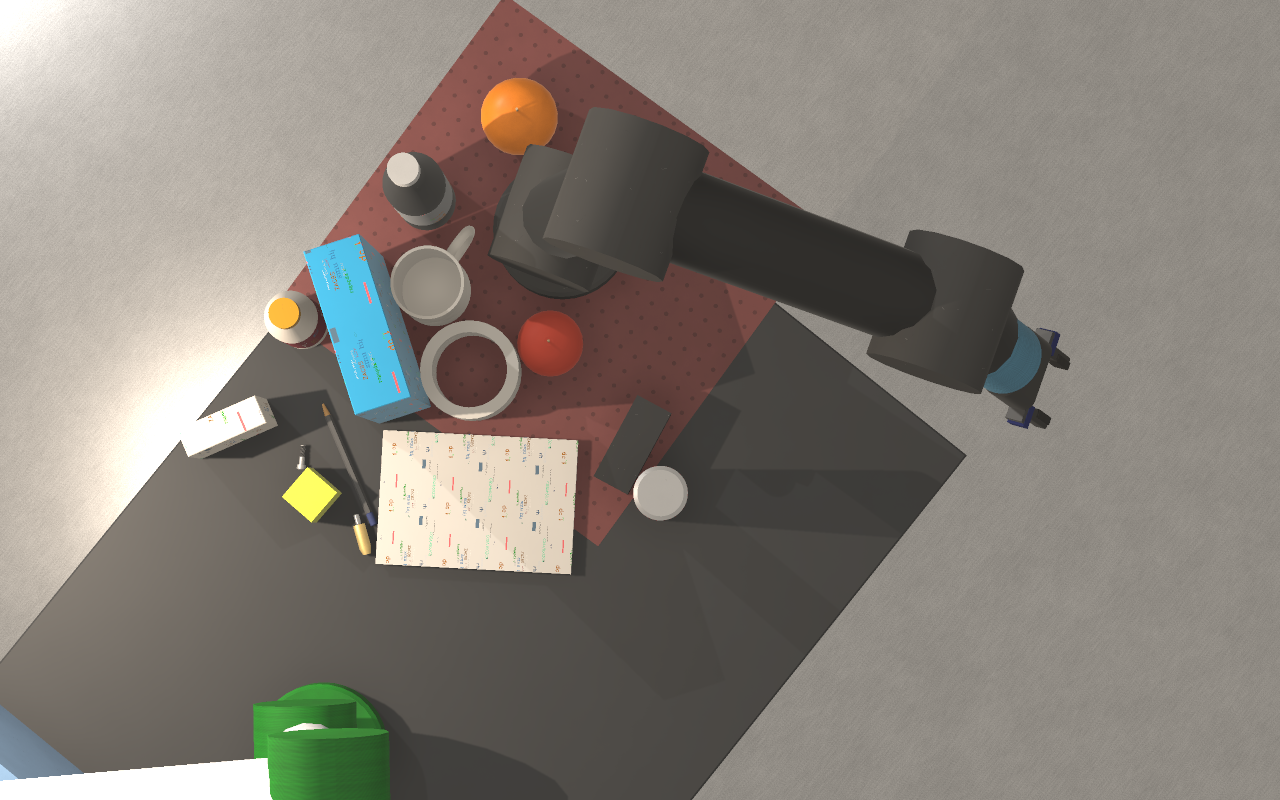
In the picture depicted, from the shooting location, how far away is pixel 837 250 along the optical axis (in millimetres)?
2027

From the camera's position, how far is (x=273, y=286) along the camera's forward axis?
339.8cm

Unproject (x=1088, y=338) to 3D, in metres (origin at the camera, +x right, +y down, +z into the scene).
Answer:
(0.633, -0.087, 3.384)

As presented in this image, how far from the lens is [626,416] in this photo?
2.417 m

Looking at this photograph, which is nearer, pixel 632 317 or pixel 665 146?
pixel 665 146

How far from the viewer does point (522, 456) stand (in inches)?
96.42

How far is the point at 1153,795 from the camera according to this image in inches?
131.93

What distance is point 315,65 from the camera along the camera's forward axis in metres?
3.413

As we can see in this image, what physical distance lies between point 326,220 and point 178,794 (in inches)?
60.74

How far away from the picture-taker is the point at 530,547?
2.444 meters

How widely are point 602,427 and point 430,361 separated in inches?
7.49

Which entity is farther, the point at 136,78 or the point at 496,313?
the point at 136,78

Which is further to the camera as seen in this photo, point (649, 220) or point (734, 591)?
point (734, 591)

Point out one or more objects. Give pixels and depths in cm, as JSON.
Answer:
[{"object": "mug", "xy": [433, 281], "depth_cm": 246.5}, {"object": "plug", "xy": [362, 536], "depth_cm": 244.5}]

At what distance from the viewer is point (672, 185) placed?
1.961m

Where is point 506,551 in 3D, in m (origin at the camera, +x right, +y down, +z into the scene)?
(-0.136, 0.154, 2.444)

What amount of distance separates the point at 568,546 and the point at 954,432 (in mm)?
1073

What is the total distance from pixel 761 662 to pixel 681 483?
24.0 centimetres
